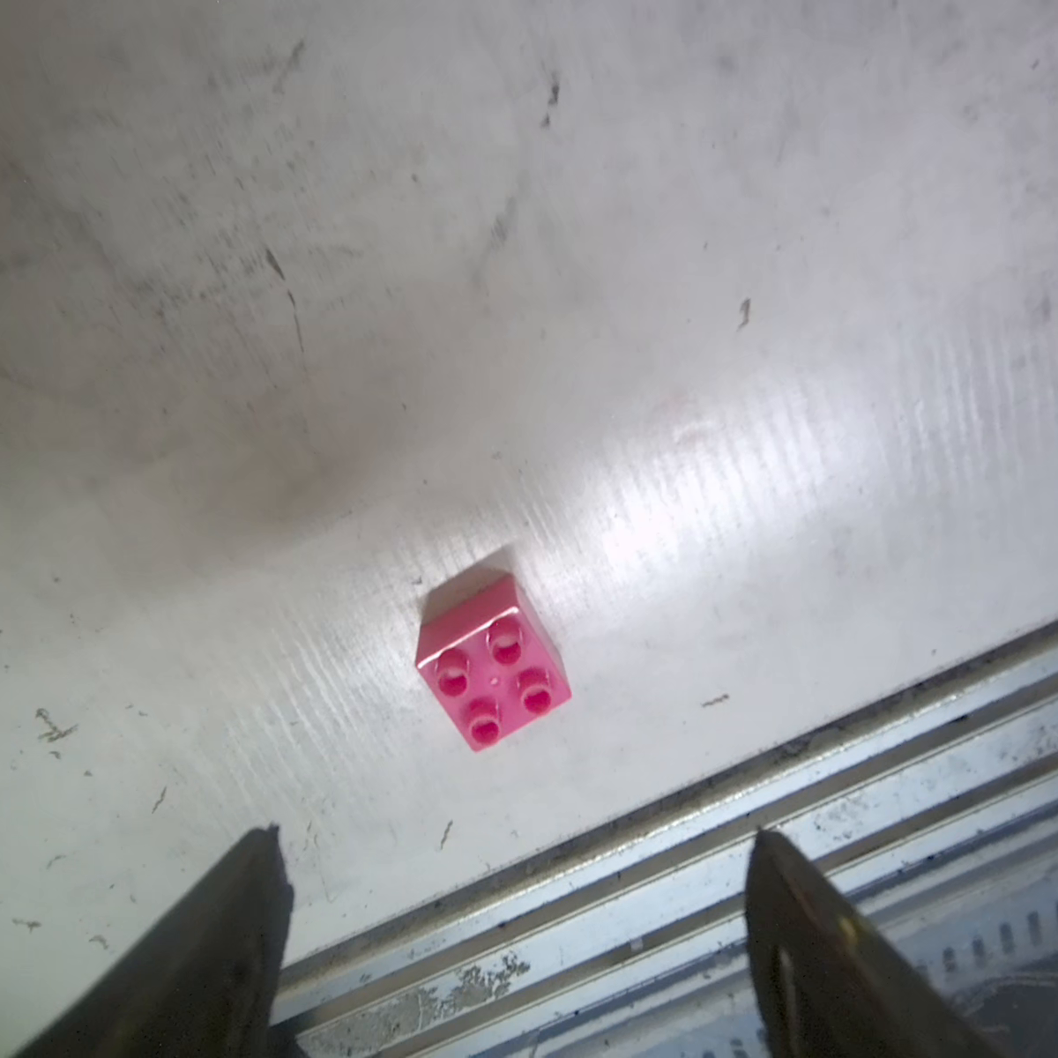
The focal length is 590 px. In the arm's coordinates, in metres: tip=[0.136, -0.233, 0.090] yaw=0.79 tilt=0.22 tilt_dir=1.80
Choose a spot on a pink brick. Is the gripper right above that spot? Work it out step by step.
Pink brick: pixel (492, 670)
Going straight down, the gripper lands at: (487, 664)
Error right in the picture ≈ 0.001 m
Error up in the picture ≈ -0.001 m
Picture right, in the arm's axes = (cos(yaw), sin(yaw)) = (cos(0.79), sin(0.79)) = (0.704, 0.710)
Picture up, in the arm's axes = (-sin(yaw), cos(yaw)) = (-0.710, 0.704)
Move = error right × picture right + error up × picture up = 0.001 × (0.704, 0.710) + (-0.001) × (-0.710, 0.704) = (0.001, 0.000) m
Goal = tip + move = (0.136, -0.233) + (0.001, 0.000) = (0.137, -0.233) m
Distance to move = √(0.001² + 0.000²) = 0.001 m
Lined up (within 0.02 m)? 0.001 < 0.02, so yes
